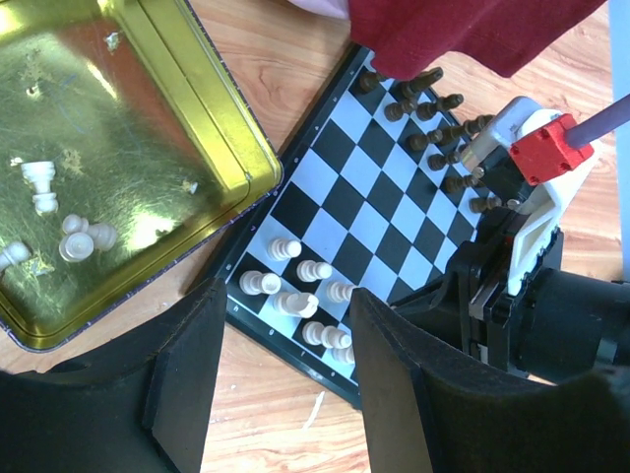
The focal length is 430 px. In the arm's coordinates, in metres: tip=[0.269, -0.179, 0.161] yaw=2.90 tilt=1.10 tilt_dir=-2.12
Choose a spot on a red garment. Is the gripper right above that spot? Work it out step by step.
Red garment: at (497, 30)
Going straight down, the gripper lands at: (172, 295)
Gap right in the picture ≈ 0.140 m
Gap up in the picture ≈ 0.154 m
Picture right, in the arm's axes = (cos(yaw), sin(yaw)) = (cos(2.90), sin(2.90)) = (-0.971, 0.239)
Picture up, in the arm's axes = (-sin(yaw), cos(yaw)) = (-0.239, -0.971)
Move = gap right * picture right + gap up * picture up = 0.140 * (-0.971, 0.239) + 0.154 * (-0.239, -0.971) = (-0.173, -0.116) m
Goal = tip + move = (0.269, -0.179) + (-0.173, -0.116) = (0.096, -0.295) m
Distance to move = sqrt((-0.173)^2 + (-0.116)^2) = 0.208 m
Lined up (within 0.02 m)? 0.208 >= 0.02, so no
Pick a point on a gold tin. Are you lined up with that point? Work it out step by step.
Gold tin: at (86, 84)
Going straight down, the gripper lands at: (172, 295)
Gap right in the picture ≈ -0.063 m
Gap up in the picture ≈ 0.125 m
Picture right, in the arm's axes = (cos(yaw), sin(yaw)) = (cos(2.90), sin(2.90)) = (-0.971, 0.239)
Picture up, in the arm's axes = (-sin(yaw), cos(yaw)) = (-0.239, -0.971)
Move = gap right * picture right + gap up * picture up = -0.063 * (-0.971, 0.239) + 0.125 * (-0.239, -0.971) = (0.031, -0.136) m
Goal = tip + move = (0.269, -0.179) + (0.031, -0.136) = (0.300, -0.315) m
Distance to move = sqrt(0.031^2 + (-0.136)^2) = 0.139 m
Lined up (within 0.02 m)? 0.139 >= 0.02, so no
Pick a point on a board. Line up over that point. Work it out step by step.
Board: at (358, 202)
Going straight down, the gripper lands at: (172, 295)
Gap right in the picture ≈ 0.141 m
Gap up in the picture ≈ 0.077 m
Picture right, in the arm's axes = (cos(yaw), sin(yaw)) = (cos(2.90), sin(2.90)) = (-0.971, 0.239)
Picture up, in the arm's axes = (-sin(yaw), cos(yaw)) = (-0.239, -0.971)
Move = gap right * picture right + gap up * picture up = 0.141 * (-0.971, 0.239) + 0.077 * (-0.239, -0.971) = (-0.155, -0.041) m
Goal = tip + move = (0.269, -0.179) + (-0.155, -0.041) = (0.114, -0.220) m
Distance to move = sqrt((-0.155)^2 + (-0.041)^2) = 0.160 m
Lined up before moving (within 0.02 m)? 0.160 >= 0.02, so no
